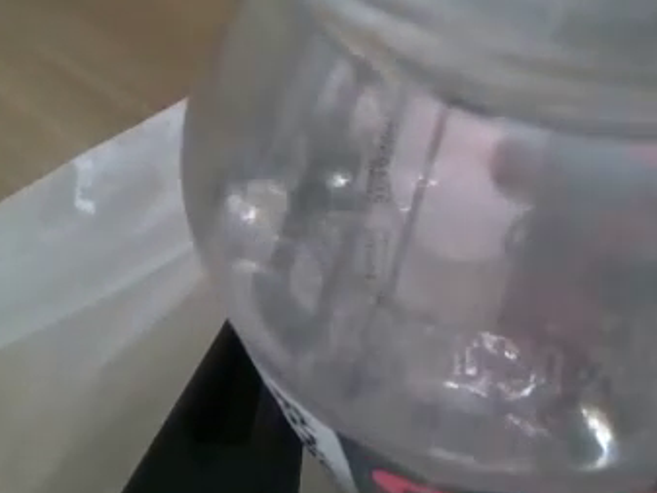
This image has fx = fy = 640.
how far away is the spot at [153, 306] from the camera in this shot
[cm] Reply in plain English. The range from the camera to the spot at [153, 306] is 21.5 cm.
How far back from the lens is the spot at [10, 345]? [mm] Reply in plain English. The spot at [10, 345] appears at a camera distance of 195 mm.
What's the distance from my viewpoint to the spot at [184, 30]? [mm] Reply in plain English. Relative to the camera, the spot at [184, 30] sits at a depth of 379 mm.
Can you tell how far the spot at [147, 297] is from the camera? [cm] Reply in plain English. Measured from the camera, the spot at [147, 297] is 21.2 cm away.
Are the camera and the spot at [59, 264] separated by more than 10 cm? yes
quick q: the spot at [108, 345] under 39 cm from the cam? yes
